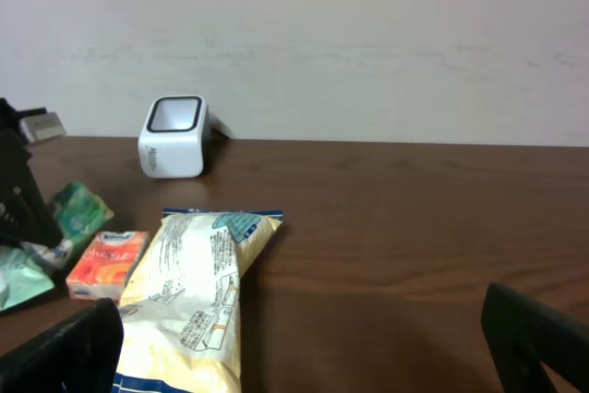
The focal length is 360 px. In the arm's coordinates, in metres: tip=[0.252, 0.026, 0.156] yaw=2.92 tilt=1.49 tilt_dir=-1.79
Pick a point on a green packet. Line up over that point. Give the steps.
Green packet: pixel (11, 281)
Spot straight below the gripper: below the image
Offset right in the image: about -0.241 m
Offset up in the image: about 0.155 m
Image right, in the arm's axes = (cos(yaw), sin(yaw)) = (cos(2.92), sin(2.92)) = (-0.976, 0.220)
Image up, in the arm's axes = (-sin(yaw), cos(yaw)) = (-0.220, -0.976)
Move = offset right * image right + offset up * image up = -0.241 * (-0.976, 0.220) + 0.155 * (-0.220, -0.976) = (0.201, -0.204) m
Target = tip + move = (0.252, 0.026) + (0.201, -0.204) = (0.453, -0.178) m
Distance to move = sqrt(0.201^2 + (-0.204)^2) = 0.286 m
Lined up before moving (within 0.02 m)? 0.286 >= 0.02, so no
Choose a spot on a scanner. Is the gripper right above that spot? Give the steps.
Scanner: pixel (175, 135)
Spot straight below the gripper: below the image
Offset right in the image: about -0.165 m
Offset up in the image: about 0.393 m
Image right, in the arm's axes = (cos(yaw), sin(yaw)) = (cos(2.92), sin(2.92)) = (-0.976, 0.220)
Image up, in the arm's axes = (-sin(yaw), cos(yaw)) = (-0.220, -0.976)
Move = offset right * image right + offset up * image up = -0.165 * (-0.976, 0.220) + 0.393 * (-0.220, -0.976) = (0.075, -0.420) m
Target = tip + move = (0.252, 0.026) + (0.075, -0.420) = (0.327, -0.394) m
Distance to move = sqrt(0.075^2 + (-0.420)^2) = 0.427 m
Lined up (within 0.02 m)? 0.427 >= 0.02, so no
